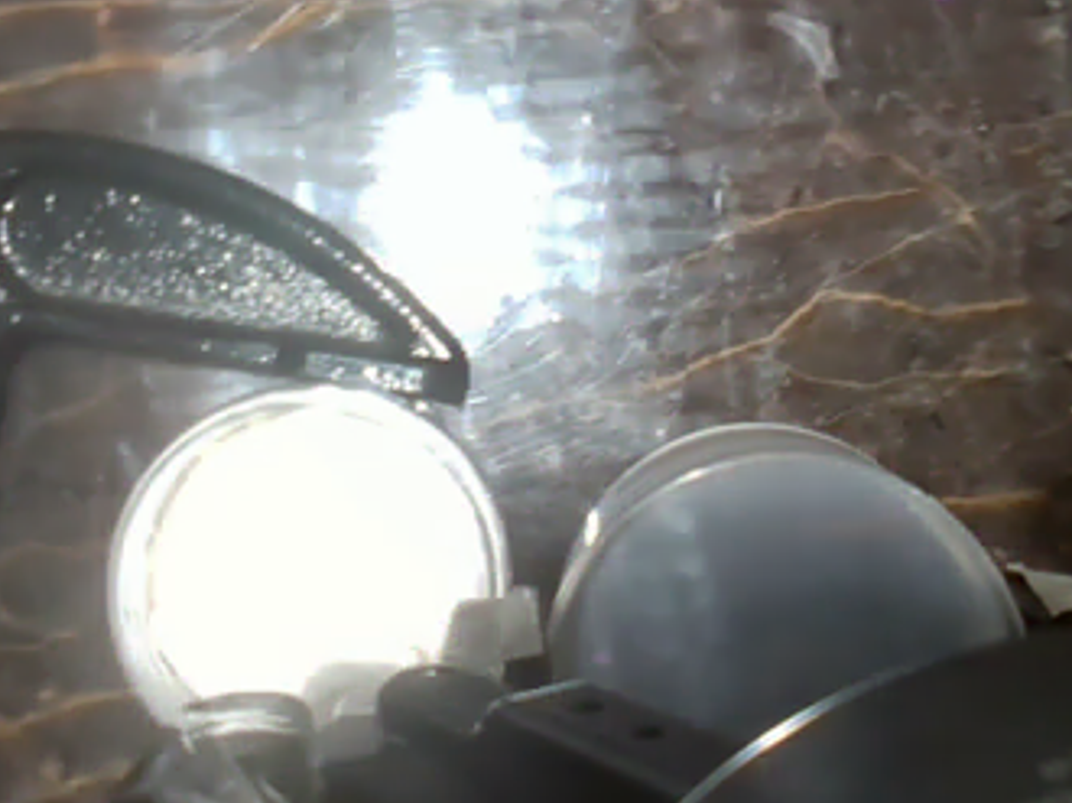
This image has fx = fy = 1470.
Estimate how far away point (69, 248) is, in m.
0.299
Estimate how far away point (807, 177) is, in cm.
31.7
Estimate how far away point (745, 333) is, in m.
0.314
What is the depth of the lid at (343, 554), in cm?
23.2
